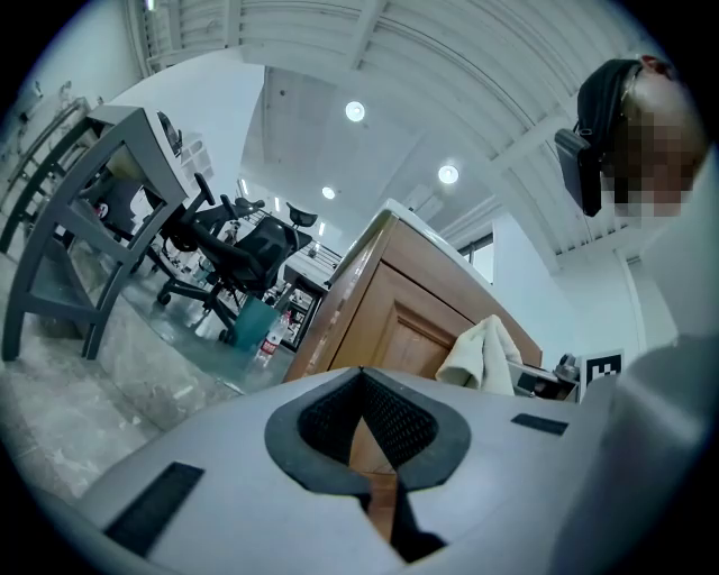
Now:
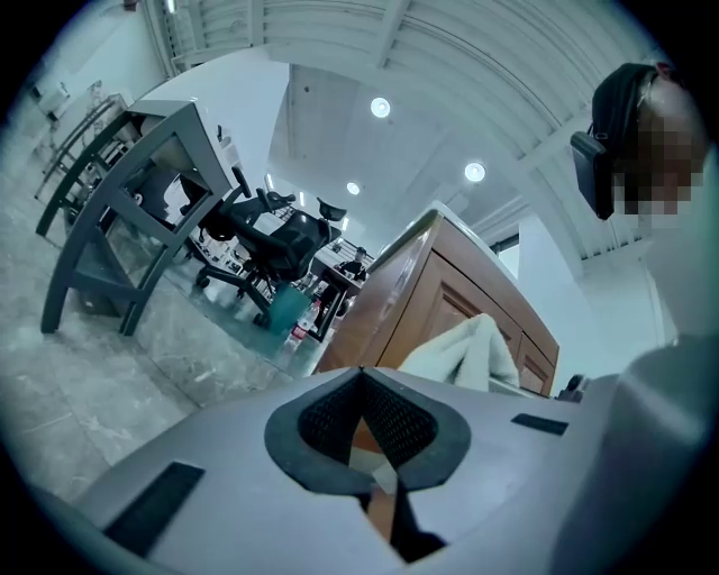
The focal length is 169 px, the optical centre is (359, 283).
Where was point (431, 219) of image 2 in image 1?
[384, 222]
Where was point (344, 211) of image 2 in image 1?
[314, 216]
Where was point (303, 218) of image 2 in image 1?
[274, 224]
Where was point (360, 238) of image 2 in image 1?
[337, 243]
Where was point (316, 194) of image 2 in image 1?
[286, 200]
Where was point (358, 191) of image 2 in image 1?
[334, 195]
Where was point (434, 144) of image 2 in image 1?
[408, 147]
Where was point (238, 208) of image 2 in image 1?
[202, 216]
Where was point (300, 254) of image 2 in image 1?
[267, 263]
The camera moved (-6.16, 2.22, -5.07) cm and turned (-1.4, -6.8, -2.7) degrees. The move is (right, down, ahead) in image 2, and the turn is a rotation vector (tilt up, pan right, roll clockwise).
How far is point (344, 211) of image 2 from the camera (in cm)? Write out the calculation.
Same point in image 1: (314, 216)
Lens distortion: small
Corrected for the turn = (314, 216) rotated by (1.4, 6.8, 2.7) degrees = (338, 211)
Disparity in x = 338 − 344 = -6 px, too small to triangulate
Estimated depth ≈ 165.9 cm
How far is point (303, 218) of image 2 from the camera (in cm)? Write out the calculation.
Same point in image 1: (274, 224)
Lens distortion: too large to triangulate
Estimated depth ≈ 158.3 cm
